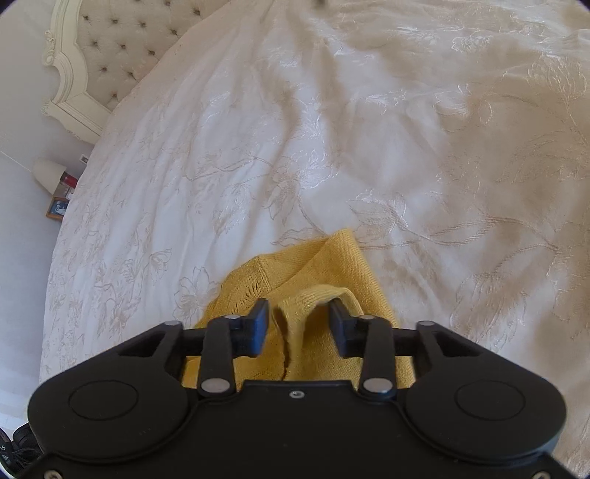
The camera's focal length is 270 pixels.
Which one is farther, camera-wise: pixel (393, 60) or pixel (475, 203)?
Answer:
pixel (393, 60)
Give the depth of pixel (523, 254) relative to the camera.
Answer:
12.1 cm
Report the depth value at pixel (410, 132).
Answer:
19.7 cm
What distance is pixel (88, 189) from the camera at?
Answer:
74.9 cm
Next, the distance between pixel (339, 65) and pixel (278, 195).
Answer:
19.5 cm
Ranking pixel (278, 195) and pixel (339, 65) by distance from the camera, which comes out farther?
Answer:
pixel (339, 65)
